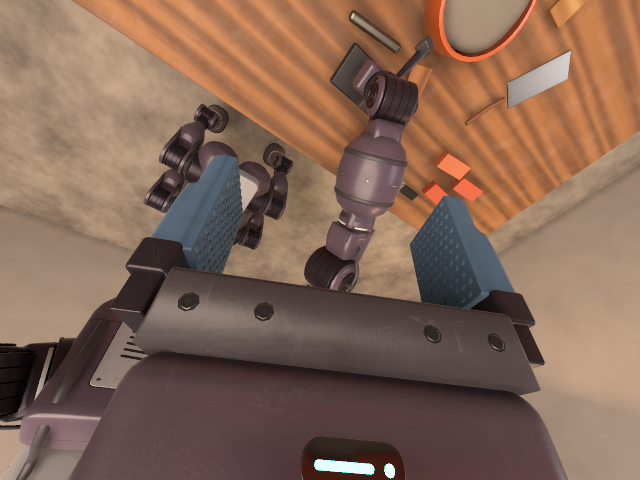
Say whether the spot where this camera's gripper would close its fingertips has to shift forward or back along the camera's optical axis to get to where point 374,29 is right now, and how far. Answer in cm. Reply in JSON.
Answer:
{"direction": "forward", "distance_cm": 40.2}

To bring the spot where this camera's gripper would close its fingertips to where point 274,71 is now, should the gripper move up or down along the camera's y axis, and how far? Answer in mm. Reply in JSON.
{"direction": "up", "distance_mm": 368}

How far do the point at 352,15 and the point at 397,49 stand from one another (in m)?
0.12

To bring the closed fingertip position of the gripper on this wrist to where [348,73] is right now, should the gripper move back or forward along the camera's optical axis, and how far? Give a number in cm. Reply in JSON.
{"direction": "forward", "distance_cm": 44.4}

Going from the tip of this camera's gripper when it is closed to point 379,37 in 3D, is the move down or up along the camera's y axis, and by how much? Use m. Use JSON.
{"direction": "up", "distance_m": 0.412}

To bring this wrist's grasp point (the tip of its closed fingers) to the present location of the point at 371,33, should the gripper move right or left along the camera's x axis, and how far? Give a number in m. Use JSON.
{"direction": "right", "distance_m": 0.100}

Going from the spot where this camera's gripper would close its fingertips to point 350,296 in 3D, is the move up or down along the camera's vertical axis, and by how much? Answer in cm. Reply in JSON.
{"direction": "down", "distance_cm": 3.2}

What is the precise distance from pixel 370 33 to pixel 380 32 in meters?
0.02

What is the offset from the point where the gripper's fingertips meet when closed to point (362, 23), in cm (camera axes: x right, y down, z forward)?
(7.9, -42.6, 39.4)

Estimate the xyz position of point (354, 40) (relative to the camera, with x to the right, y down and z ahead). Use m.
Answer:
(0.075, -0.435, 0.557)

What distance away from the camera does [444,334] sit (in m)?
0.07

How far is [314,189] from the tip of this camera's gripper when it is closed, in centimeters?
159.0

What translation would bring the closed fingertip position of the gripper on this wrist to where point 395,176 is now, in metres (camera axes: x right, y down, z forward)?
(0.123, -0.093, 0.314)

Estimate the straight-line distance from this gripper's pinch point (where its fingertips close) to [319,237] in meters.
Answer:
1.85

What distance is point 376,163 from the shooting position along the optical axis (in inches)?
16.90

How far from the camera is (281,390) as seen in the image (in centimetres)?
5.2

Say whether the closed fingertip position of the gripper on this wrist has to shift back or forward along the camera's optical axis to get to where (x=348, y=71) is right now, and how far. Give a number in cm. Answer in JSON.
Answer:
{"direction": "forward", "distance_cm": 44.1}

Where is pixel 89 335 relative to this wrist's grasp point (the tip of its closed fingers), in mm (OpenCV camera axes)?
(-427, 191, 335)

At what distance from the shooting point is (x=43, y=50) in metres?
1.12
